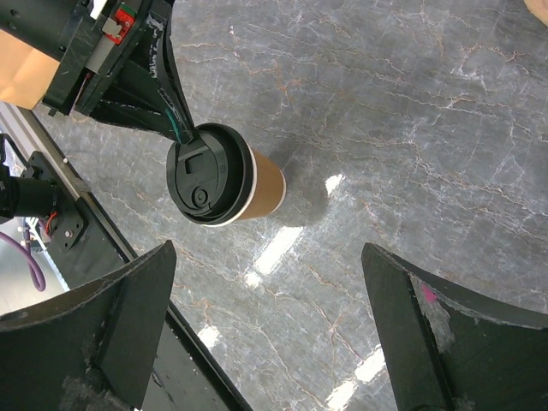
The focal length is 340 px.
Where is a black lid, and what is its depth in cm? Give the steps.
Location: (210, 170)
Endpoints: (209, 123), (209, 223)
Span in pixels = 223 - 123 = 100 px
Physical span ≈ 8.5 cm
Depth = focal length × physical span / span in pixels = 340 × 8.5 / 100 = 28.9 cm
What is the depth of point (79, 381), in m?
0.076
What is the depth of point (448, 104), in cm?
30.4
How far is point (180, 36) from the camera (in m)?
0.459
